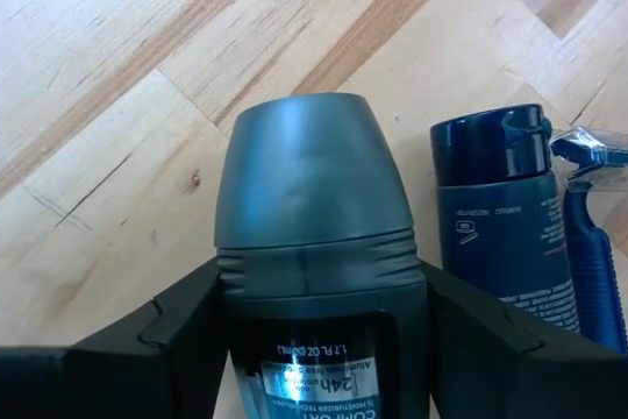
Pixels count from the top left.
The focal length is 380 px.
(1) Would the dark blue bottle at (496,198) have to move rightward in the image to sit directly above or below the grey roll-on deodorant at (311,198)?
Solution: no
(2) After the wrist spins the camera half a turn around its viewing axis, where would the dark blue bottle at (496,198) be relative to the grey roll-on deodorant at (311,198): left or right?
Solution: left
